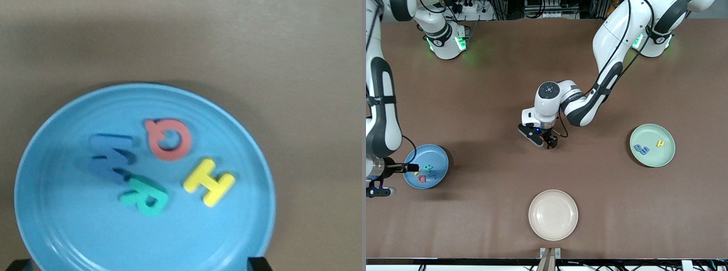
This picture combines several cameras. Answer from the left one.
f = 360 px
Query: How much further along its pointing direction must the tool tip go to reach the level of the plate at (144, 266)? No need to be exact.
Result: 0.13 meters
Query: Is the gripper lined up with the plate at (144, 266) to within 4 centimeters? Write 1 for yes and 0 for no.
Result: 0
